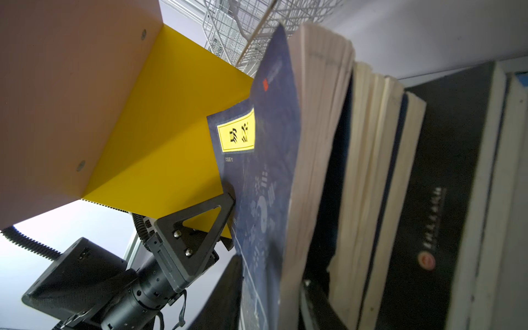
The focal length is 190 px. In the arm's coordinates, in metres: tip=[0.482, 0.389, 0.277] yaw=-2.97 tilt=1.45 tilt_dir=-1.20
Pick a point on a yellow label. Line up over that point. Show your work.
Yellow label: pixel (237, 131)
Spot straight below the gripper: (264, 264)
Gap right in the picture ≈ 0.000 m
Gap up in the picture ≈ 0.097 m
Picture right, in the arm's axes = (cos(yaw), sin(yaw)) = (cos(-2.97), sin(-2.97)) = (-0.985, -0.171)
Picture up, in the arm's axes = (-sin(yaw), cos(yaw)) = (0.171, -0.985)
Move = gap right × picture right + gap up × picture up = 0.000 × (-0.985, -0.171) + 0.097 × (0.171, -0.985) = (0.017, -0.096) m
Goal = tip + move = (0.482, 0.389) + (0.017, -0.096) = (0.499, 0.293) m
Distance to move = √(0.017² + (-0.096)²) = 0.097 m
Lined up before the move (within 0.02 m)? 0.097 ≥ 0.02, so no
